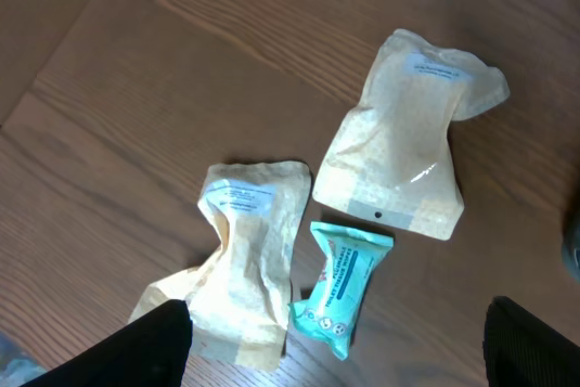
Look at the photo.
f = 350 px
Q1. The teal packet at 356,248: how far in front of the fingers, along the direction the hand points?
A1. Approximately 22.1 cm

Q2. Looking at the image, is the white packet at 385,177 situated on the gripper's left or right?
A2. Right

Q3. What's the camera's distance to the white packet at 385,177?
A3. Approximately 36.1 cm

Q4. right shift needed to reach the teal packet at 356,248?
A4. Yes

